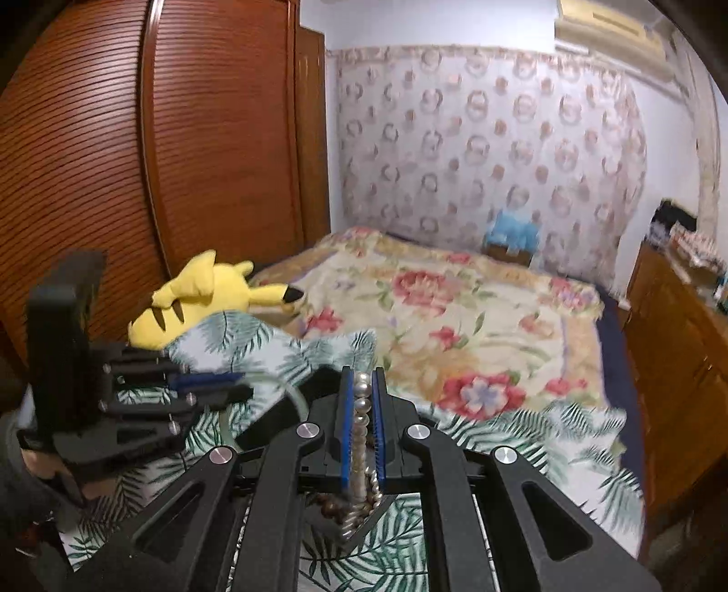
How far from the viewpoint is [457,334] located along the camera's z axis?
824 mm

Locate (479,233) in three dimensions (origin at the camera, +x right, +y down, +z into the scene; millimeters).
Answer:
(838, -529, 1838)

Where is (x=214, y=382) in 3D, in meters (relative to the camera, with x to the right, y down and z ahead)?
(-0.105, 0.053, 0.175)

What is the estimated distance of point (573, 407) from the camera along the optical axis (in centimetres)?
51.1

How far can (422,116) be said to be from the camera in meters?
1.603

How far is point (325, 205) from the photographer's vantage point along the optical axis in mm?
2268

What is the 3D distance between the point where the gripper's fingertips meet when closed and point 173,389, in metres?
0.133

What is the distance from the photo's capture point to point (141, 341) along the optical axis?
546mm

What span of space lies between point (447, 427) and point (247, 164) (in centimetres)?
116.2

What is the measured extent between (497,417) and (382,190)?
6.276ft

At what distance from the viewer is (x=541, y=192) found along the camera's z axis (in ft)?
4.795

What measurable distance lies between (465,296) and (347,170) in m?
1.633

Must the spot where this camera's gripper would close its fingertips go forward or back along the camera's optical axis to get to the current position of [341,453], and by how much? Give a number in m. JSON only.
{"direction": "back", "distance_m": 0.053}

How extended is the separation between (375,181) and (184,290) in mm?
1790

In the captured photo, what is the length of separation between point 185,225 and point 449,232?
1.719m

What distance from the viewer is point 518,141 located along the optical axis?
4.518 feet

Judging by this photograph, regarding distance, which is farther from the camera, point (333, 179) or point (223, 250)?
point (333, 179)

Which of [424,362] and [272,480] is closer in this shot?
[272,480]

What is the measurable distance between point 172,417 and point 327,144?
241.4 cm

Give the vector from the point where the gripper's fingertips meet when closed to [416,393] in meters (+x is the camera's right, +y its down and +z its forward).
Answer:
(0.127, 0.167, 0.506)

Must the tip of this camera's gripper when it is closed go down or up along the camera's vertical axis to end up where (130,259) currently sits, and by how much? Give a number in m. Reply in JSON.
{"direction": "up", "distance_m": 0.201}

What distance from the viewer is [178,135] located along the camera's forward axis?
0.669 m

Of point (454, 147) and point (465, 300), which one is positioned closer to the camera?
point (465, 300)

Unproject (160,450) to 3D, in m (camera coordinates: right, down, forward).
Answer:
(-0.108, 0.076, 0.107)

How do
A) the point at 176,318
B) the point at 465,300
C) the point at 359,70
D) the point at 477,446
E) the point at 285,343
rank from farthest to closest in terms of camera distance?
the point at 359,70 → the point at 465,300 → the point at 176,318 → the point at 285,343 → the point at 477,446

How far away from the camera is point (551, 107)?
1.120 metres

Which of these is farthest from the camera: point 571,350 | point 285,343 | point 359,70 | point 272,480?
point 359,70
